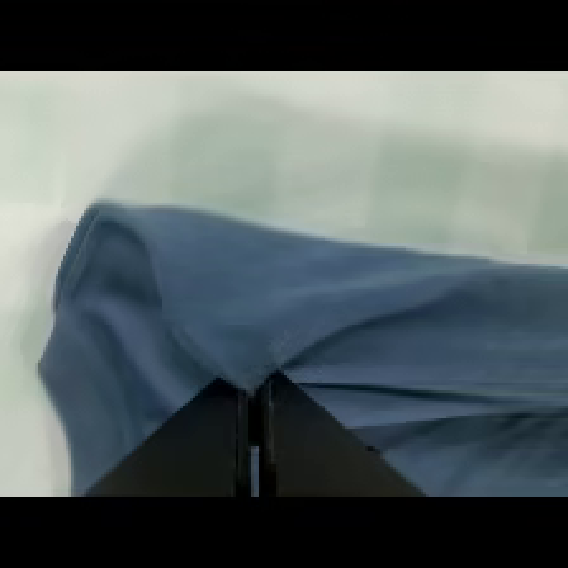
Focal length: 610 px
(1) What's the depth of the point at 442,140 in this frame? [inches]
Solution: Looks like 8.9 inches.
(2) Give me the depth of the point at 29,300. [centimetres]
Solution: Close to 20.9 centimetres.
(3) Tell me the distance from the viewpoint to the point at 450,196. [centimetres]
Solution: Around 23.4 centimetres.
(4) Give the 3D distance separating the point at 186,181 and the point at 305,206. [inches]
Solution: About 1.7 inches apart.
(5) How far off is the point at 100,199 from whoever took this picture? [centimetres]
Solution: 20.8 centimetres.
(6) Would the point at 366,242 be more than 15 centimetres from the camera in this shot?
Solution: Yes.
